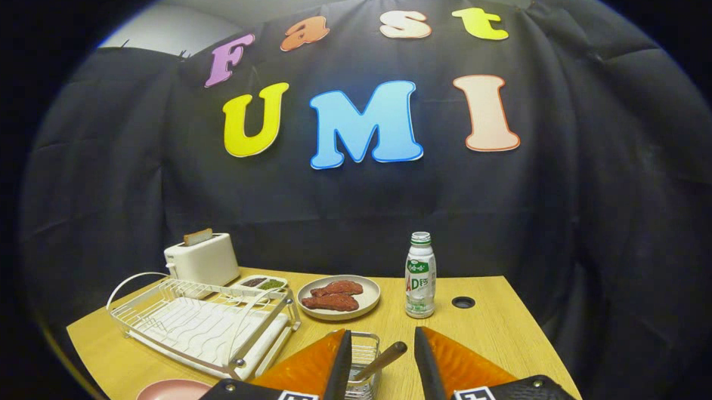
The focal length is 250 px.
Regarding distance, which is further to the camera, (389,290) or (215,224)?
(215,224)

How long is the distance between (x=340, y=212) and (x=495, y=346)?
0.60 metres

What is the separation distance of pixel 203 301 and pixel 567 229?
3.538 feet

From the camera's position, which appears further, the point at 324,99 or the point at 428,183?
the point at 324,99

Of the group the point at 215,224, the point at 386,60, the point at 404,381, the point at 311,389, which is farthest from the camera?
the point at 215,224

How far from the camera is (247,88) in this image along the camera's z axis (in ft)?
2.86

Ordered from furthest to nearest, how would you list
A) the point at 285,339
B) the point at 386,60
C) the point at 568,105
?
1. the point at 386,60
2. the point at 568,105
3. the point at 285,339

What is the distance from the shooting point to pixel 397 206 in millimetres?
725

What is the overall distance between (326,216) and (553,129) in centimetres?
79.4

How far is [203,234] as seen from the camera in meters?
0.68

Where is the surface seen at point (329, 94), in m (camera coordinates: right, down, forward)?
(-0.097, -0.415, 0.776)

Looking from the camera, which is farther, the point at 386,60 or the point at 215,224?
the point at 215,224

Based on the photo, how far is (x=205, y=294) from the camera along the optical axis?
56.4 cm

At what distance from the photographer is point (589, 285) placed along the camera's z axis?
443 millimetres

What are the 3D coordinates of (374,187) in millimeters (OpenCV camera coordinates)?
(55, -44, 743)

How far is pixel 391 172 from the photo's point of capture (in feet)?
2.38

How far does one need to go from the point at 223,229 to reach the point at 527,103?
1198 mm

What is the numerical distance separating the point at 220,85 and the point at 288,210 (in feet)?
2.59

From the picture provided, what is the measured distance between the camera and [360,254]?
76.5cm

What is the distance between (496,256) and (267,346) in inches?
25.94

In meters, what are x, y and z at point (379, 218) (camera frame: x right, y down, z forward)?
(0.071, 0.063, 0.744)

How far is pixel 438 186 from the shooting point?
683mm

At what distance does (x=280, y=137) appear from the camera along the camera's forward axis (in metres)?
0.83
